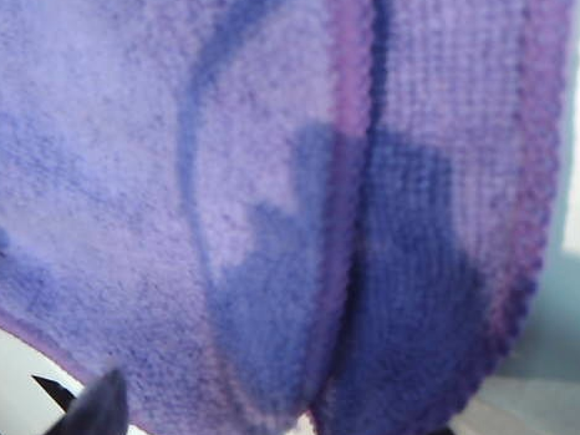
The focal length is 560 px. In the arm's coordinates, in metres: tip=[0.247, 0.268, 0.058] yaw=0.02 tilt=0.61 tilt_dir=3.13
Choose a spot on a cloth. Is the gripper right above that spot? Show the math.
Cloth: at (238, 95)
Spot straight below the gripper: (286, 341)
Offset right in the picture: about -0.013 m
Offset up in the picture: about 0.042 m
Picture right, in the arm's axes = (cos(yaw), sin(yaw)) = (cos(0.02), sin(0.02)) = (1.000, 0.020)
Picture up, in the arm's axes = (-sin(yaw), cos(yaw)) = (-0.020, 1.000)
Move = offset right * picture right + offset up * picture up = -0.013 * (1.000, 0.020) + 0.042 * (-0.020, 1.000) = (-0.014, 0.042) m
New position = tip + move = (0.247, 0.268) + (-0.014, 0.042) = (0.233, 0.310) m
Distance to move = sqrt((-0.014)^2 + 0.042^2) = 0.044 m
Lined up (within 0.02 m)? 0.044 >= 0.02, so no
